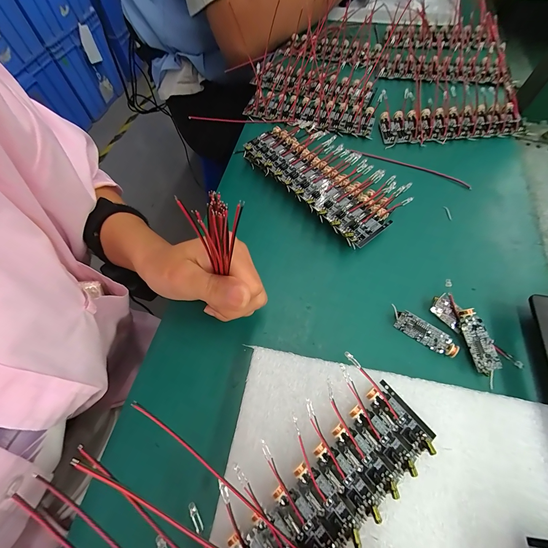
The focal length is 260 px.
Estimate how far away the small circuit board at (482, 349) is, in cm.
18.8
